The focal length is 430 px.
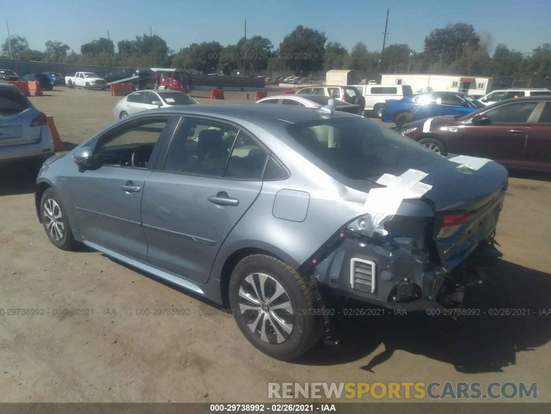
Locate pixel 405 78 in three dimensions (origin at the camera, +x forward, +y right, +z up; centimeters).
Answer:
(3356, 1010, 993)

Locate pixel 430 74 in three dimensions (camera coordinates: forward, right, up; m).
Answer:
(32.84, 11.78, 10.02)

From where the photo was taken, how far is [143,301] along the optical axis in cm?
382

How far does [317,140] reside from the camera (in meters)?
3.12

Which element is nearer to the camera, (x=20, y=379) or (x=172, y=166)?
(x=20, y=379)

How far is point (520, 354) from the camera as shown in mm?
3098

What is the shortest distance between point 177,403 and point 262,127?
6.26ft

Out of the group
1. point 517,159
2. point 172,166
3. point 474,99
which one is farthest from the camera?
point 474,99

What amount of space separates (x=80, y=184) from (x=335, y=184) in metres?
2.77

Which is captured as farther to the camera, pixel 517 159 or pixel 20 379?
pixel 517 159

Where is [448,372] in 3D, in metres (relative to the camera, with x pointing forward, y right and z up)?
(2.92, 1.17, -1.11)

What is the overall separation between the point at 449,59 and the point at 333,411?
285 feet

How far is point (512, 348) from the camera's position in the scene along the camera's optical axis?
10.3 feet

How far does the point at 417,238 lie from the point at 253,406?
142 cm

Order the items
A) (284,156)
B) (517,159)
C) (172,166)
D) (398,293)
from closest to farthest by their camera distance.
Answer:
(398,293), (284,156), (172,166), (517,159)

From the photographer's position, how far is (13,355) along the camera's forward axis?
10.1 feet

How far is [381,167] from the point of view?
306 cm

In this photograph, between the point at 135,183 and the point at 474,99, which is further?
the point at 474,99

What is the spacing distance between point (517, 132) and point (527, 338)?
618cm

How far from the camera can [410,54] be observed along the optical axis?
226 feet

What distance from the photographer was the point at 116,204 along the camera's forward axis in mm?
3865

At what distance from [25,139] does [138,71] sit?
3808 centimetres

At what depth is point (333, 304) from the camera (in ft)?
9.02
